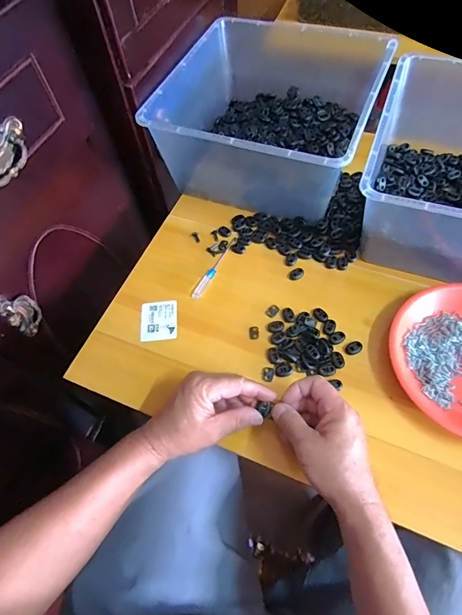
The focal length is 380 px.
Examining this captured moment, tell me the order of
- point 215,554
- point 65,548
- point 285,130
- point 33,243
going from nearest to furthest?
point 65,548
point 215,554
point 33,243
point 285,130

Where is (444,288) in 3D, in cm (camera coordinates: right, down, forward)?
(27.1, -2.5, 47.9)

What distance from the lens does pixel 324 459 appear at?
1.150 ft

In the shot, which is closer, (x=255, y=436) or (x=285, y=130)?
(x=255, y=436)

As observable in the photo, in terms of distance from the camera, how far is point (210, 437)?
386mm

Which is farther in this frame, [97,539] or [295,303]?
[295,303]

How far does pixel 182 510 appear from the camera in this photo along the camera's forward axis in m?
0.434

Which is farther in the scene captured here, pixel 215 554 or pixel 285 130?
pixel 285 130

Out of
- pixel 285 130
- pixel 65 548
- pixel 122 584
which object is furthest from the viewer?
pixel 285 130

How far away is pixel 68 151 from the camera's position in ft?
1.574

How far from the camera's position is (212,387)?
390 mm

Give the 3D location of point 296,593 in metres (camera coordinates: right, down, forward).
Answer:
(0.082, 0.360, 0.473)

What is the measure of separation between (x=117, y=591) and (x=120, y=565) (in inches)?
0.87

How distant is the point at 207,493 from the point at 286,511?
337 mm

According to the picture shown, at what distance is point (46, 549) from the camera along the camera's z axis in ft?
1.099

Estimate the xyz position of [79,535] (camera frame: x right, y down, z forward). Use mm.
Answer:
(-142, 213, 351)

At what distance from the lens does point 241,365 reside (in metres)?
0.481

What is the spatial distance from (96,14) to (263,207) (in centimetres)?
31.9

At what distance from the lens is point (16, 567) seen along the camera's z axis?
0.321 meters

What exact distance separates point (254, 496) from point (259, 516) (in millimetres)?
39

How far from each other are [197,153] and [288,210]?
0.199 metres

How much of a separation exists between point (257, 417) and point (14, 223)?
1.169 ft

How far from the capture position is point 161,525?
423mm
